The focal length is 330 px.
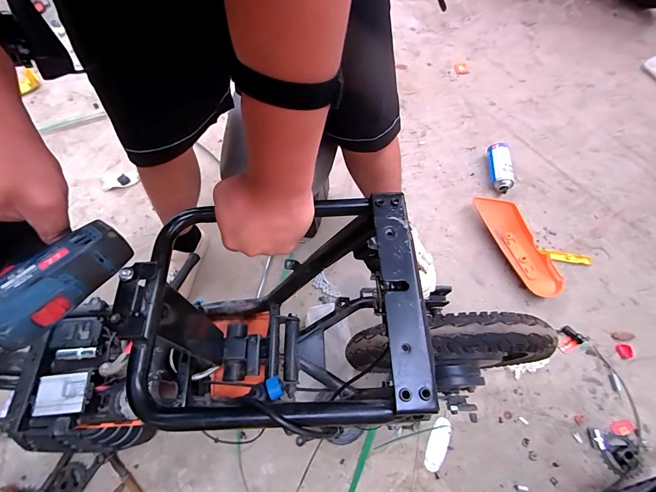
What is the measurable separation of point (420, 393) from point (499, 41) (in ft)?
5.311

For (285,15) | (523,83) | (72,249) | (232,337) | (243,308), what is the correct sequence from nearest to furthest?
(285,15), (72,249), (232,337), (243,308), (523,83)

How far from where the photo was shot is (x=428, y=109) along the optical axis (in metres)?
1.309

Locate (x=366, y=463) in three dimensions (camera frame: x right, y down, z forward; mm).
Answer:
(91, 509, 770)

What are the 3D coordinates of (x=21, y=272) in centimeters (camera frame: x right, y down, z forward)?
(-23.7, 2.0, 25.4)

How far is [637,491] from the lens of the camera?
68.4 centimetres

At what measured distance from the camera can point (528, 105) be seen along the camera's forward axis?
1.247m

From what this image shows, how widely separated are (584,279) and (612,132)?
1.952ft

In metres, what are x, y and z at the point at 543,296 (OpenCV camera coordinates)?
(0.594, 0.139, 0.908)

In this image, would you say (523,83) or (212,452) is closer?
(212,452)

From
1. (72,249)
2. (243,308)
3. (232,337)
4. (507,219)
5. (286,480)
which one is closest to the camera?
(72,249)

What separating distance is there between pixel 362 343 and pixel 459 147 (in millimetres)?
931

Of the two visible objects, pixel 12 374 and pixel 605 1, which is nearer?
pixel 12 374

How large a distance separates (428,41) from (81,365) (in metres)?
1.668

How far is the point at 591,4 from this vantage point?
4.517ft

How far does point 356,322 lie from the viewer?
0.914m

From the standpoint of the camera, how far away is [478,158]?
1.175m

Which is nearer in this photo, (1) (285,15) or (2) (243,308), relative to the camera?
(1) (285,15)

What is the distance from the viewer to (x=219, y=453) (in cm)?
79.6

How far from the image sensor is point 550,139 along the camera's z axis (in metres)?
1.153

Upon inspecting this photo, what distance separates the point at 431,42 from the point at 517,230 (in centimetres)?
95.9

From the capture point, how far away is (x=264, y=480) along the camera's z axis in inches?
30.31

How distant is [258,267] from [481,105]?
3.448 ft
